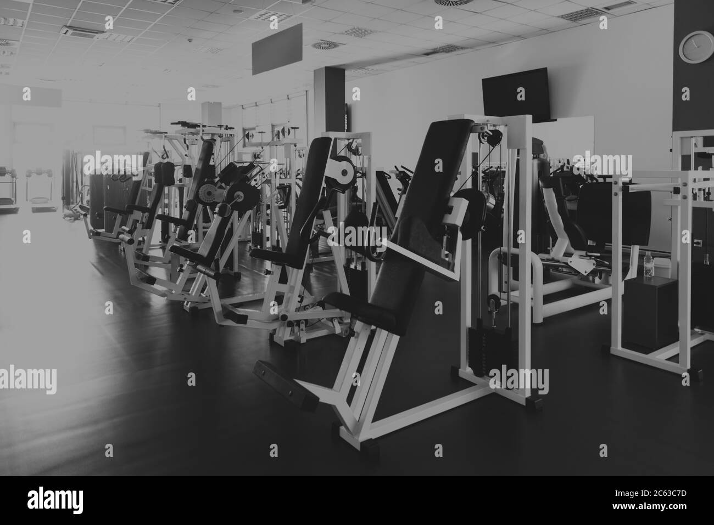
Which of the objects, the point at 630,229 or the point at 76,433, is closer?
the point at 76,433

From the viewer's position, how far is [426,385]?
2934mm

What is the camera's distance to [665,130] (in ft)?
22.3

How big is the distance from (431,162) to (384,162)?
364 inches

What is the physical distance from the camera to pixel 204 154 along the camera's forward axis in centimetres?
505

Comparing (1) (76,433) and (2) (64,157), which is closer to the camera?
(1) (76,433)

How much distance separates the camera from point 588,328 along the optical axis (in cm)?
394

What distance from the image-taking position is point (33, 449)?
223cm

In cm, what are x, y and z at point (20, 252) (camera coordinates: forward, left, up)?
(745, 446, 13)

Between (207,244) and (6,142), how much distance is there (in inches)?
521

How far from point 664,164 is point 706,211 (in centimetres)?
375

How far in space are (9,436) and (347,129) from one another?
34.0ft

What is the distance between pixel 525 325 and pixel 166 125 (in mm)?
15686

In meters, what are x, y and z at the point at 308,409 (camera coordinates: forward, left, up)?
(1.96, 0.17, -0.51)

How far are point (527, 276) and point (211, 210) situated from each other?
11.0ft

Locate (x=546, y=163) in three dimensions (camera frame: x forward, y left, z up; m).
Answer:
(4.73, -1.59, 0.84)

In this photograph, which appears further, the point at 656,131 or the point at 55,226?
the point at 55,226

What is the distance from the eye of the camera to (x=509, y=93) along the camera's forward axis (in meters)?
8.48

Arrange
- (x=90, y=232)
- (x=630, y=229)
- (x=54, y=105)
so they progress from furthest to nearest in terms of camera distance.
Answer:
(x=54, y=105)
(x=90, y=232)
(x=630, y=229)

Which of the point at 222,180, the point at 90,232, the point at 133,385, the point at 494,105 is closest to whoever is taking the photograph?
the point at 133,385

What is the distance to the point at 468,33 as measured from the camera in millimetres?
8055

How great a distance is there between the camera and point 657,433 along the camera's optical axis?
7.68 ft
